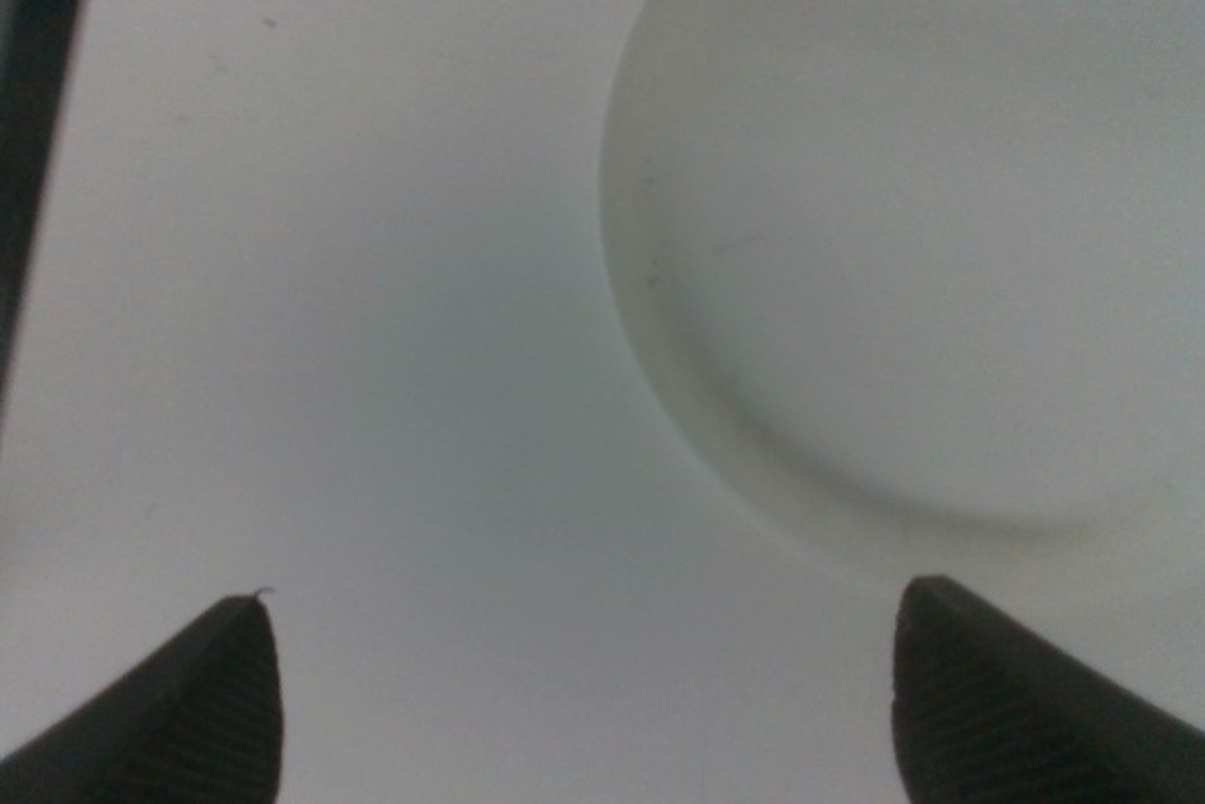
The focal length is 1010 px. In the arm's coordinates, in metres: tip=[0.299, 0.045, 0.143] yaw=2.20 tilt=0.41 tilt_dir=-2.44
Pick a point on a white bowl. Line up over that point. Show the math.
White bowl: at (936, 246)
Where the gripper would land: (596, 537)
Error right in the image ≈ 0.084 m
Error up in the image ≈ 0.066 m
Image right, in the arm's axes = (cos(yaw), sin(yaw)) = (cos(2.20), sin(2.20)) = (-0.589, 0.808)
Image up, in the arm's axes = (-sin(yaw), cos(yaw)) = (-0.808, -0.589)
Move = error right × image right + error up × image up = 0.084 × (-0.589, 0.808) + 0.066 × (-0.808, -0.589) = (-0.103, 0.029) m
Goal = tip + move = (0.299, 0.045) + (-0.103, 0.029) = (0.196, 0.074) m
Distance to move = √((-0.103)² + 0.029²) = 0.107 m
Lined up before the move (within 0.02 m)? 0.107 ≥ 0.02, so no
